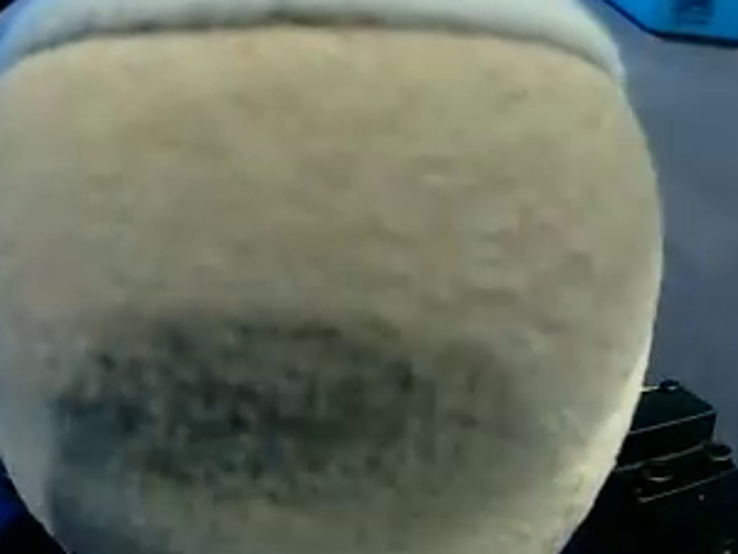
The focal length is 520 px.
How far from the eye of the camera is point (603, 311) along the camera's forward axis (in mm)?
44

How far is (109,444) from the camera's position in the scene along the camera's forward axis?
0.044 meters

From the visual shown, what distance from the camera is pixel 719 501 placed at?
57mm

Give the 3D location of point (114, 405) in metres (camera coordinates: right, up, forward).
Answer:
(-0.022, -0.013, 0.042)

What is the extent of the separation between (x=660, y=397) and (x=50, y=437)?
86 mm

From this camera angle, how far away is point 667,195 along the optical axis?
0.653ft

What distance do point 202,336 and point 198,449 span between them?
0.47 inches

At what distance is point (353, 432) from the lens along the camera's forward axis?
4.3cm

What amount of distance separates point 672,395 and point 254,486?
0.223 feet

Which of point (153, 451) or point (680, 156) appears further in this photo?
point (680, 156)

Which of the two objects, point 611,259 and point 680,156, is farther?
point 680,156

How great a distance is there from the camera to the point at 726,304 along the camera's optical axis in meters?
0.157

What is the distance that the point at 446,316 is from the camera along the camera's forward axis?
41 mm

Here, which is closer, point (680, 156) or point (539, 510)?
point (539, 510)

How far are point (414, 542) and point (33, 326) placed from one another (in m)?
0.043

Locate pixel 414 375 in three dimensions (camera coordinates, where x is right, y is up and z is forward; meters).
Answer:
(0.004, -0.008, 0.042)

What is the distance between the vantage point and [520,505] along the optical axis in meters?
0.051

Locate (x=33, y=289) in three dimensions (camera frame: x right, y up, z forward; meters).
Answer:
(-0.029, -0.002, 0.039)

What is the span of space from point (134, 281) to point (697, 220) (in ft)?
0.715

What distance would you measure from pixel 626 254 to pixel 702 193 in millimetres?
204

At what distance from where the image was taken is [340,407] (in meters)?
0.042
